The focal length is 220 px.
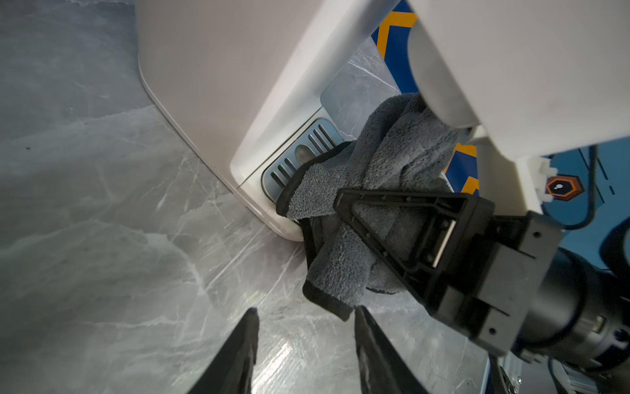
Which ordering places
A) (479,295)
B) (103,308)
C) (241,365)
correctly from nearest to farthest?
(241,365) < (479,295) < (103,308)

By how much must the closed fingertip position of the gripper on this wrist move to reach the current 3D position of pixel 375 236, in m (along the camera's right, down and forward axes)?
(0.044, -0.025, 0.047)

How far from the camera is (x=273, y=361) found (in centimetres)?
16.8

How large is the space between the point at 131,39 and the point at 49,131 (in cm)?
8.5

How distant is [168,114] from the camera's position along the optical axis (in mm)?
163

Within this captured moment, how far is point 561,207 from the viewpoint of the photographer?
0.353m

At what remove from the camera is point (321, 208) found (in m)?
0.157

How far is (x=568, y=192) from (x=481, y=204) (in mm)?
368

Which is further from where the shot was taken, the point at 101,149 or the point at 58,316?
the point at 101,149

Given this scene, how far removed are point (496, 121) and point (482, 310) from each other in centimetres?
8.8

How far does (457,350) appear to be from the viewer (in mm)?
290

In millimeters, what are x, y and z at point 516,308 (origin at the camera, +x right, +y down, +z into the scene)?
(97, 50, 103)

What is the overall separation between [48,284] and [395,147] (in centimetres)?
21.0

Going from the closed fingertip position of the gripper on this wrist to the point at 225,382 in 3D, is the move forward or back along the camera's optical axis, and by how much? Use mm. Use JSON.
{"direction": "back", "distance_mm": 36}

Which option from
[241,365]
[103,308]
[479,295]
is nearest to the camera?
[241,365]

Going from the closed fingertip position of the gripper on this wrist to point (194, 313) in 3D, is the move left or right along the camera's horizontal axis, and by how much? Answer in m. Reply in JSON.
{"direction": "left", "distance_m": 0.077}

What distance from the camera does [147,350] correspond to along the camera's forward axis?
0.436ft

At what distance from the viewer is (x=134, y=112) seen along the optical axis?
157 millimetres

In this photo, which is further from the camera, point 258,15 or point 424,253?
point 424,253

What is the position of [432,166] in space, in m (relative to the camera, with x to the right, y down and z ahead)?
(0.079, -0.016, 0.141)

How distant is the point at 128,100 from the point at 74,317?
131 mm

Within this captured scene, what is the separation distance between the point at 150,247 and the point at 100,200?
4.0 centimetres

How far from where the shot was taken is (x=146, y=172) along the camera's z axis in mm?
153

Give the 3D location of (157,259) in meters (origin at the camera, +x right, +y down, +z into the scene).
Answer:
(-0.099, 0.041, 0.145)

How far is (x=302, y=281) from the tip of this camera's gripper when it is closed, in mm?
103

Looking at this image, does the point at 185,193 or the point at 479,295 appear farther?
the point at 185,193

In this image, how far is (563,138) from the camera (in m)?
0.068
